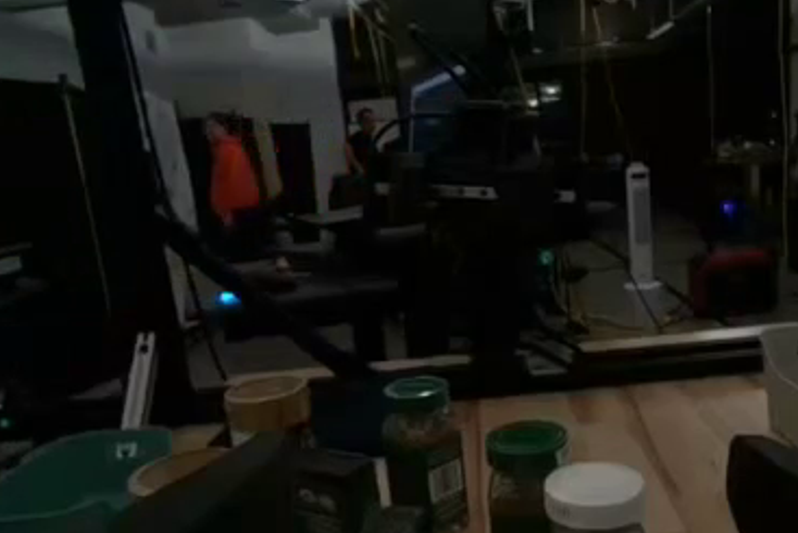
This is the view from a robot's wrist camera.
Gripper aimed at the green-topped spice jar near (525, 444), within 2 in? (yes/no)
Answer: no
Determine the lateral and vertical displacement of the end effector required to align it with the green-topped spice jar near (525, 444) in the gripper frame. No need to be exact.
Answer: right 3 cm and down 13 cm
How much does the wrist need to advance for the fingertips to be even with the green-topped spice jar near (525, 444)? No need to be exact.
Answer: 23 cm
